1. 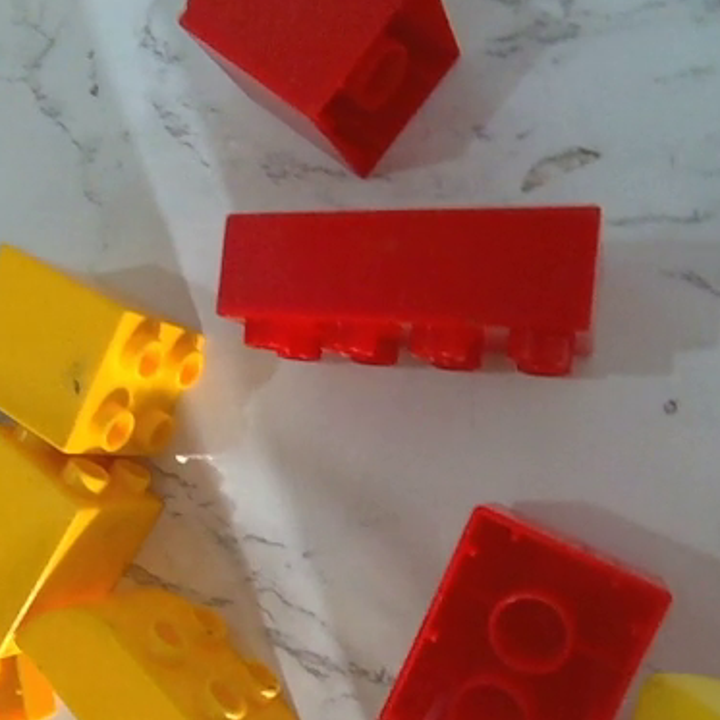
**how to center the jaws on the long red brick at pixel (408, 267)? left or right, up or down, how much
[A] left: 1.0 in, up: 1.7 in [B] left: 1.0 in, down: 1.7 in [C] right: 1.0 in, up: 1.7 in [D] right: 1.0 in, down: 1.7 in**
[C]

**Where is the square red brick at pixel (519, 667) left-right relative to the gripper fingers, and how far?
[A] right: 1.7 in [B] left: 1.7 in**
[A]

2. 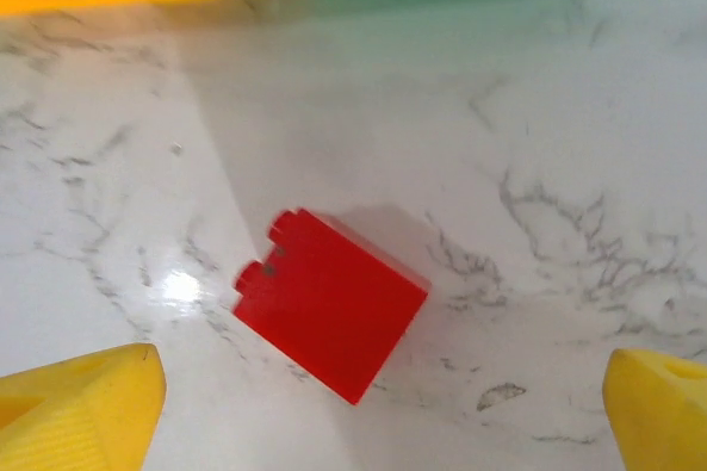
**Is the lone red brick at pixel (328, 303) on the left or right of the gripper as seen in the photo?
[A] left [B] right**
[A]

